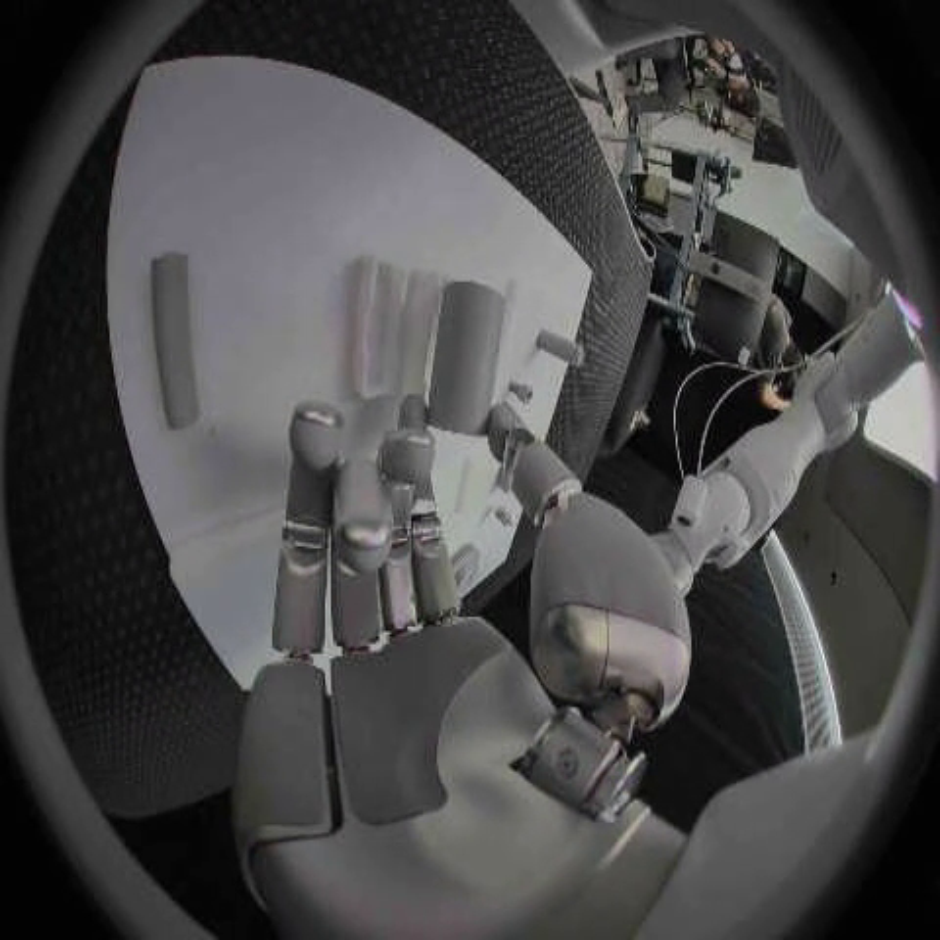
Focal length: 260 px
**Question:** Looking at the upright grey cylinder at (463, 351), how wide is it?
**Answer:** 30 millimetres

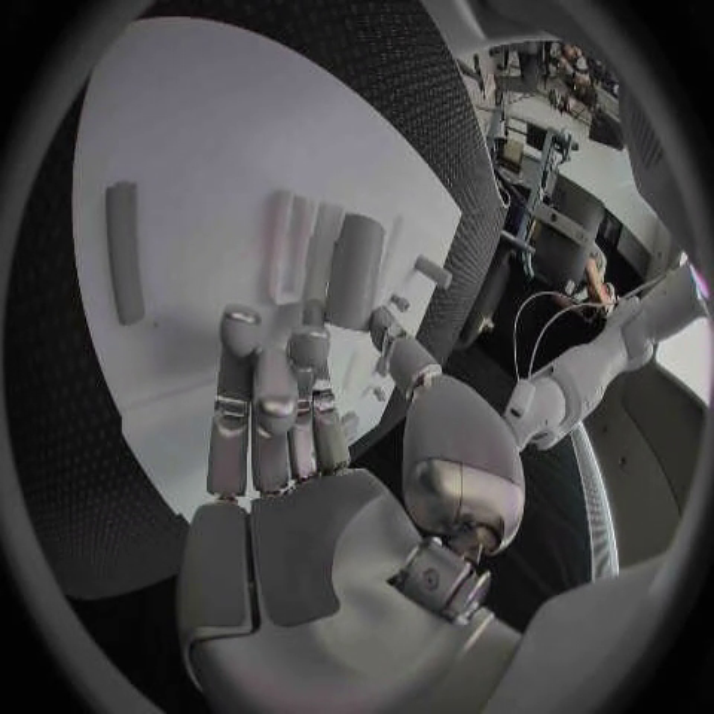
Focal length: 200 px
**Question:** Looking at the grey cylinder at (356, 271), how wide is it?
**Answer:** 30 millimetres

